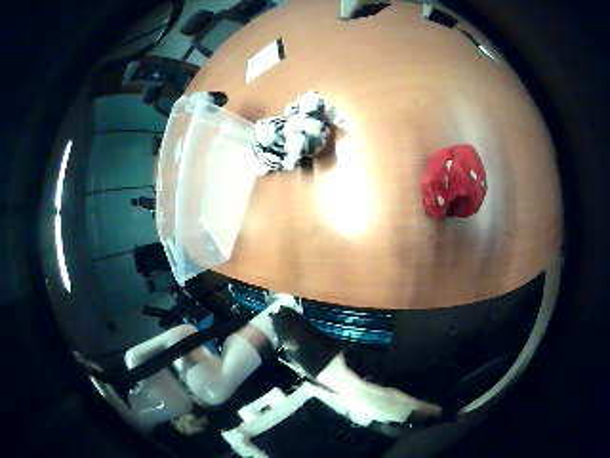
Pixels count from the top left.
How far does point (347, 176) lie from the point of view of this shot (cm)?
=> 22.9 centimeters
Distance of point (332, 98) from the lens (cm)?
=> 21.2 centimeters
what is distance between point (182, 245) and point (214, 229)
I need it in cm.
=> 8.6 centimeters
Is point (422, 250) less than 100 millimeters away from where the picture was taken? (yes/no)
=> no
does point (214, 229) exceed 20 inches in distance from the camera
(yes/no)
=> no
